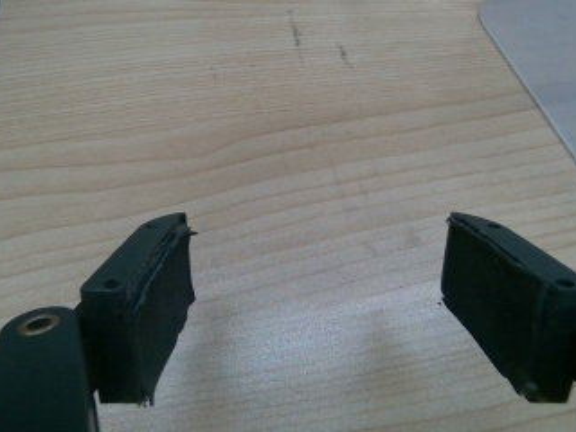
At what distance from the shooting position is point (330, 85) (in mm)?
182

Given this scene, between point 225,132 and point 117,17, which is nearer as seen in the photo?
point 225,132

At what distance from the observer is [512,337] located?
77 mm

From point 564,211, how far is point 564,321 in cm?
10.3

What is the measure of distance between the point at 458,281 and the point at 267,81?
0.418 feet

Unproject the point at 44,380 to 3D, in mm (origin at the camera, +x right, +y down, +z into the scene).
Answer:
(-32, 21, 50)

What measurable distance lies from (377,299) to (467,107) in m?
0.103

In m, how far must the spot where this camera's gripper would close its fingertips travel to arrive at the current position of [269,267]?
0.028

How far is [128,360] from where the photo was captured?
0.216 ft

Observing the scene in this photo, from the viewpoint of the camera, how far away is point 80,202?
0.146 m

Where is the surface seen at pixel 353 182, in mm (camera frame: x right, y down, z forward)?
(26, -13, 155)

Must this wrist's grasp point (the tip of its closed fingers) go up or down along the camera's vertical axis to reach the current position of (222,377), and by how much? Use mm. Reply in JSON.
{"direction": "down", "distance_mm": 41}

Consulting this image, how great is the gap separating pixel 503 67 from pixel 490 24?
0.033 m

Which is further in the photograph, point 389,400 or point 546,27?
point 546,27

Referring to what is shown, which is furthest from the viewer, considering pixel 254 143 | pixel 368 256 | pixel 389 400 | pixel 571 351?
pixel 254 143

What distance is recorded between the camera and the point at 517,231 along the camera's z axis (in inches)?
5.80

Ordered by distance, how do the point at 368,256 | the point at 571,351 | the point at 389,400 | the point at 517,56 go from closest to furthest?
the point at 571,351 < the point at 389,400 < the point at 368,256 < the point at 517,56

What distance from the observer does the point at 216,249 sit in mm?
139

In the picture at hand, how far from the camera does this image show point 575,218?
0.150 metres

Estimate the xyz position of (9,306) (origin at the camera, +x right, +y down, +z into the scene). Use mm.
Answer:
(-92, 30, 125)

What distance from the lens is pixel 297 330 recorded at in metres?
0.126

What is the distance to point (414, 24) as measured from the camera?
20.7 centimetres

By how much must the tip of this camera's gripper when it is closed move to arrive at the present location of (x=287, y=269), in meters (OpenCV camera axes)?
(-0.007, 0.011, 0.022)

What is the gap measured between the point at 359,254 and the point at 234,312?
0.157 ft

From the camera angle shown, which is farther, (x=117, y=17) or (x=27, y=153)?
(x=117, y=17)

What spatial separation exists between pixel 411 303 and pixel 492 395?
1.36 inches

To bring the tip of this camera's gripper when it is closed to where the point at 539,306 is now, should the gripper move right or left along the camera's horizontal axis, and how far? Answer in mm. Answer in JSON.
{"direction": "right", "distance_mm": 38}
